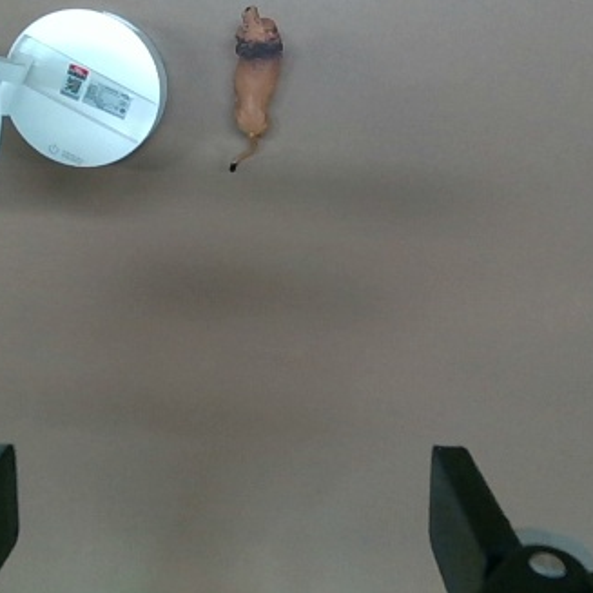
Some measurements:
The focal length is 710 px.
please estimate depth for the lion statue located at (x=260, y=86)
Answer:
Approximately 50.1 centimeters.
How much up-down offset separates the lion statue located at (x=260, y=86) from the TCP's approach line in the tool frame?
Answer:
Roughly 11.1 centimeters up.
